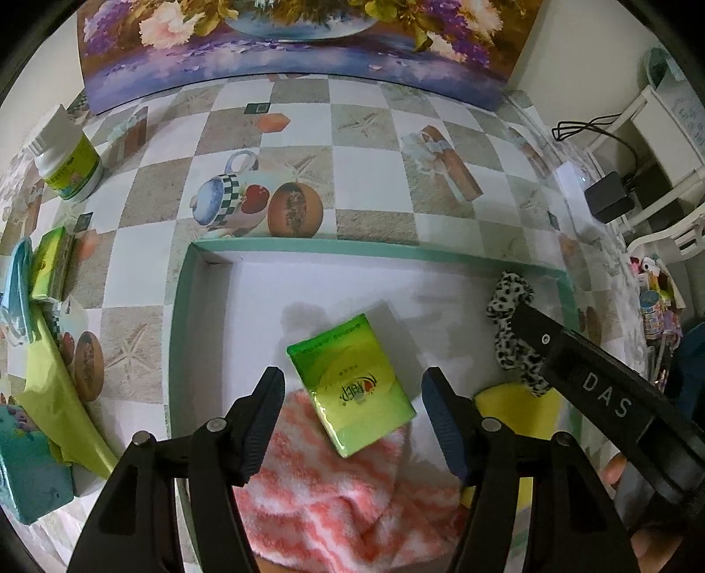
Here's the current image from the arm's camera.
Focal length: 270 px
[INFO] the green tissue pack at pixel (353, 388) depth value: 13.1 centimeters
[INFO] the pink-and-white cloth at pixel (344, 498) distance to camera: 11.4 centimeters
[INFO] the surface at (266, 86) depth: 21.8 centimeters
